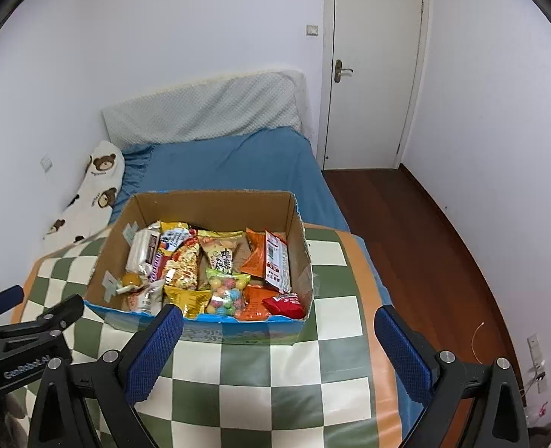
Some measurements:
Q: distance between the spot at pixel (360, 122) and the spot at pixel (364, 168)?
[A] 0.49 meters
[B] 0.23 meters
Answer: [A]
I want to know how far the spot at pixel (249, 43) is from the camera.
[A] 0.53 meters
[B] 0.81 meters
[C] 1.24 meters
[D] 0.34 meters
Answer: [C]
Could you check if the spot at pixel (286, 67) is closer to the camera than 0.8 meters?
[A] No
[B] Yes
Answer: [A]
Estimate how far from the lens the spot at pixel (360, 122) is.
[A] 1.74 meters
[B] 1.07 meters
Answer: [A]
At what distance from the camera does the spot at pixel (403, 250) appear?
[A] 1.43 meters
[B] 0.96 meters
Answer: [A]
